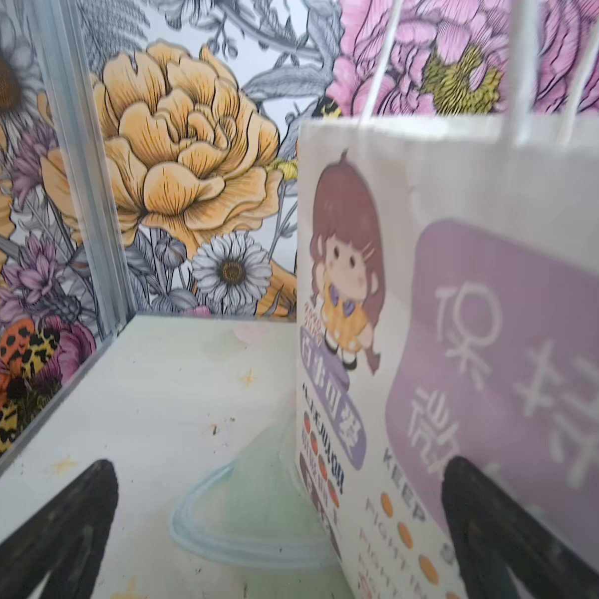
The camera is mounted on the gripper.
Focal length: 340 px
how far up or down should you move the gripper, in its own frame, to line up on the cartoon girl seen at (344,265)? 28 millimeters up
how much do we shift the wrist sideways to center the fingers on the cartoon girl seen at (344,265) 29 millimeters right
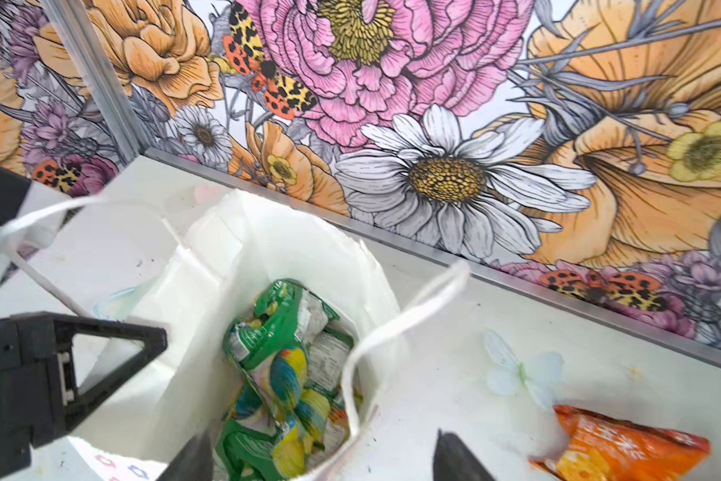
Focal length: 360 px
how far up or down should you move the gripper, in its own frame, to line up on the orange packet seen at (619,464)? 253 millimeters down
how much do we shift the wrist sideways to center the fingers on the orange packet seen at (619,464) 301 millimeters right
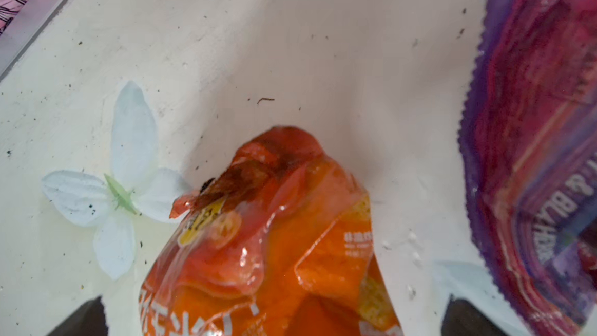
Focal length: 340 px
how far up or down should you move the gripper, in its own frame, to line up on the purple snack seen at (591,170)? 45 millimeters up
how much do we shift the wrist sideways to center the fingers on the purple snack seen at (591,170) 71 millimeters right
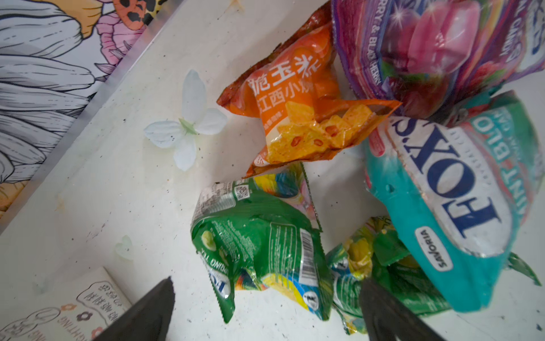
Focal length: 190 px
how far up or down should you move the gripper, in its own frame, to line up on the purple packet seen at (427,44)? 105 millimeters up
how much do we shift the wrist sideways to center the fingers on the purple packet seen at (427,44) 100 millimeters right
